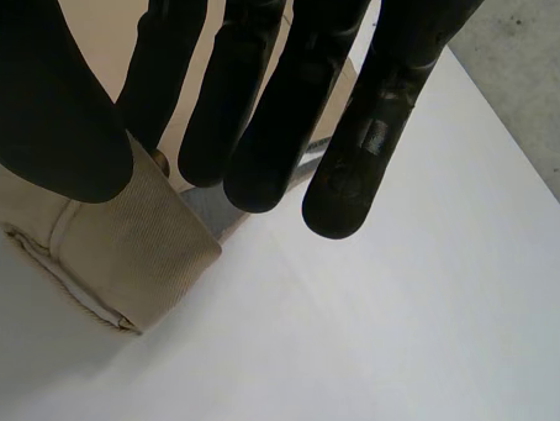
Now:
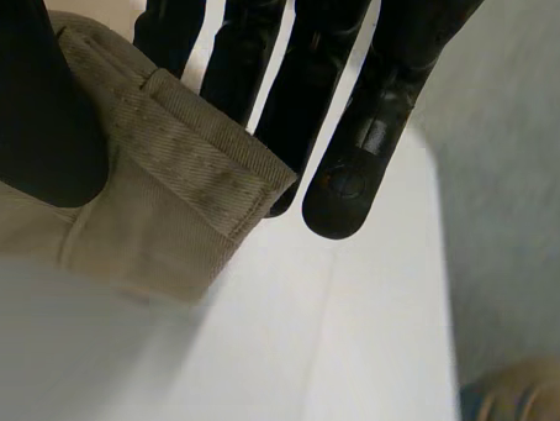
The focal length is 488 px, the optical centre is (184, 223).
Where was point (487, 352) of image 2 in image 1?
out of view
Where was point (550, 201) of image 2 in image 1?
out of view
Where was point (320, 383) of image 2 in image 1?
out of view
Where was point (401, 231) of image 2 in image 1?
out of view
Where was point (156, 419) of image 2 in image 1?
out of view
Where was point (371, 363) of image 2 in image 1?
out of view
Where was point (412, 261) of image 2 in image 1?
out of view
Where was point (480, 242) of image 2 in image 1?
out of view
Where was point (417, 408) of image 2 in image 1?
out of view
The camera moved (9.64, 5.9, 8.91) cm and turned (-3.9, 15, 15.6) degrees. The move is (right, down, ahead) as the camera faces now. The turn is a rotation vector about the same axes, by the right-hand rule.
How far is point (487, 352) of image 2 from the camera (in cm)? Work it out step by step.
Match in image 1: out of view, so can't triangulate
Estimated depth ≈ 77.9 cm
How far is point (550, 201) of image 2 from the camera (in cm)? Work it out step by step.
Match in image 1: out of view, so can't triangulate
Estimated depth ≈ 63.2 cm
